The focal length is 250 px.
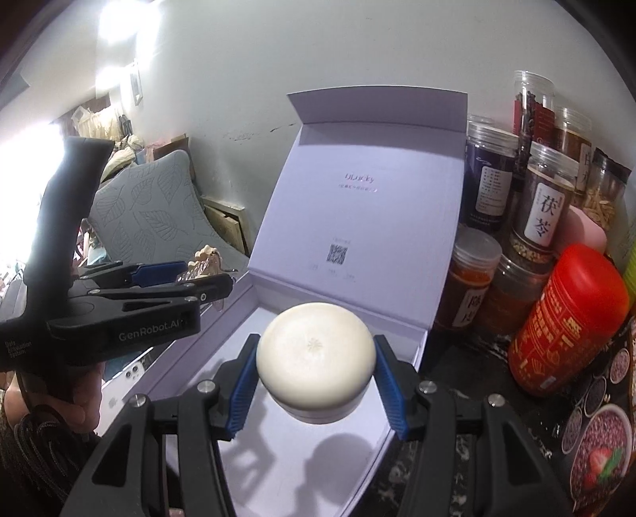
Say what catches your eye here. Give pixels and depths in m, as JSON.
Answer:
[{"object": "cream jar", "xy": [316, 354], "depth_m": 0.095}]

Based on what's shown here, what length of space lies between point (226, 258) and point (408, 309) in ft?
2.620

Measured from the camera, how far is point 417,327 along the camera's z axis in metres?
0.211

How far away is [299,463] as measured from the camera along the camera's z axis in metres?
0.172

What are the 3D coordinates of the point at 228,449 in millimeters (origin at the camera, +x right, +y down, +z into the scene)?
(-86, 169, 183)

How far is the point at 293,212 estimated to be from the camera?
0.286m

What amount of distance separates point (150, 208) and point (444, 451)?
0.930 metres

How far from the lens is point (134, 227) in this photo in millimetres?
650

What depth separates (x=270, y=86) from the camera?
0.451 metres

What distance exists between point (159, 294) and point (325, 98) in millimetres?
286

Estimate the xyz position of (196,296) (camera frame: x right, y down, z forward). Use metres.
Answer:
(-0.077, 0.014, 0.146)

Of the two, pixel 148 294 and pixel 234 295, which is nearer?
pixel 148 294

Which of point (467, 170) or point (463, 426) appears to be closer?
point (463, 426)

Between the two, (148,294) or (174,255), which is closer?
(148,294)

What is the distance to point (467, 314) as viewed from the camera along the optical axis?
23.4 centimetres

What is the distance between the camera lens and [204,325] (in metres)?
0.258

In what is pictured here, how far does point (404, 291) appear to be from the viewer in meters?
0.219

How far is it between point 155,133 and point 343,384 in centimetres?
182.4
